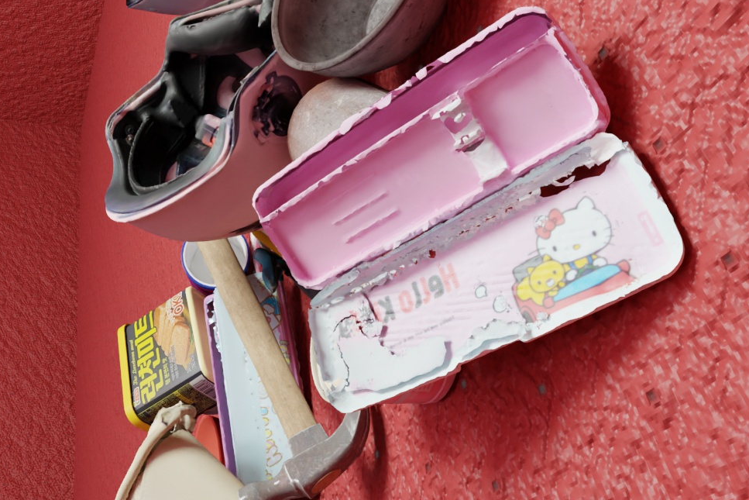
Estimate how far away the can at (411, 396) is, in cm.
46.1
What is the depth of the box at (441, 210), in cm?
38.1
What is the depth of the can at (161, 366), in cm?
77.3
